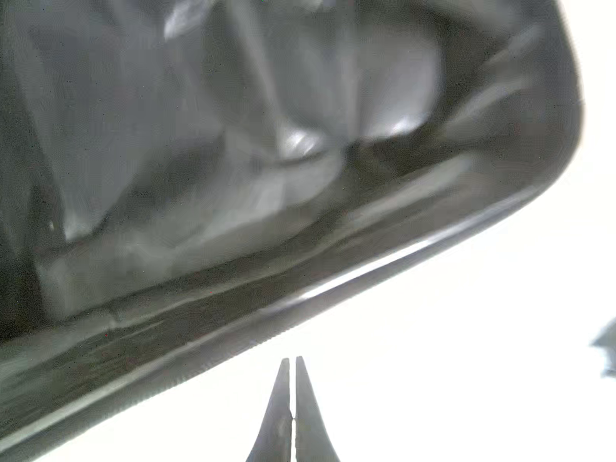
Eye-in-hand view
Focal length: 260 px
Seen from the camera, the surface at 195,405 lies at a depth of 19 cm.
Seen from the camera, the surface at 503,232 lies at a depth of 27 cm.
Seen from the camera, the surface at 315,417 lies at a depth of 7 cm.
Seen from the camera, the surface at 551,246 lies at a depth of 28 cm.
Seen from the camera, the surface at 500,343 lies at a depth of 26 cm.
